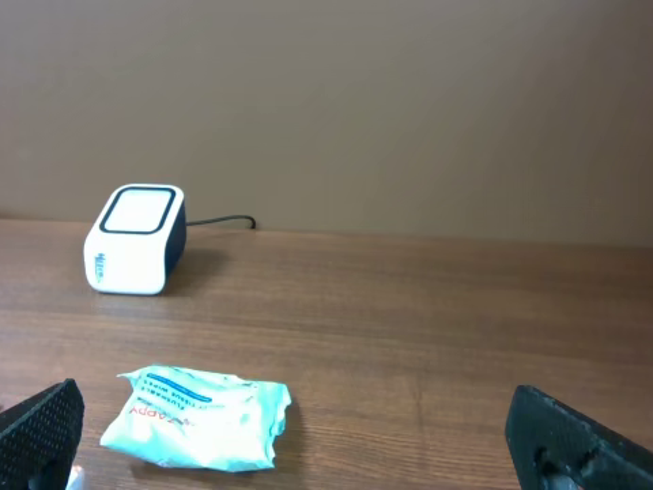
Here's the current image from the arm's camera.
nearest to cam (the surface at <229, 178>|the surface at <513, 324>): the surface at <513, 324>
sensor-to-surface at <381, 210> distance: 0.621 metres
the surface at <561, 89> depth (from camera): 0.542 metres
